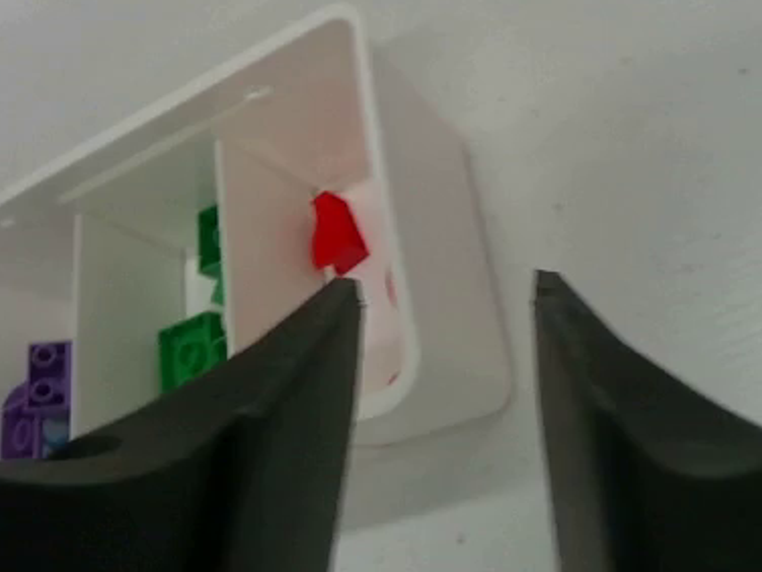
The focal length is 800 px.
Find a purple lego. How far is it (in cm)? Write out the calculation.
Location: (49, 355)
Opposite edges: (46, 414), (50, 343)
Apparent span = sqrt((50 - 46)^2 + (414 - 343)^2) = 71 px
Physical span: about 3.1 cm
Depth = focal length * physical span / apparent span = 800 * 3.1 / 71 = 34.9 cm
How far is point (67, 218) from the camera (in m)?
0.359
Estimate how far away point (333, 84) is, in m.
0.307
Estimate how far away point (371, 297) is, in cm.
34.3
